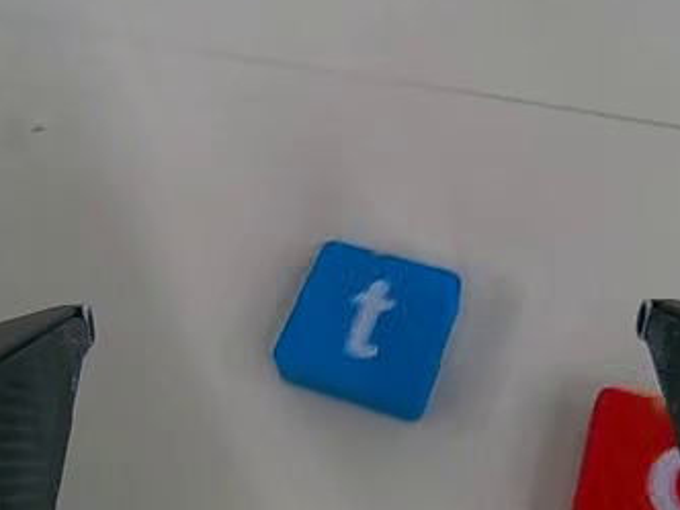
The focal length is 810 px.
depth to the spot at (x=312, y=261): 19.2 centimetres
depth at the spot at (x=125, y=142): 22.1 centimetres
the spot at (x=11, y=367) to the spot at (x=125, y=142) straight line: 15.2 centimetres
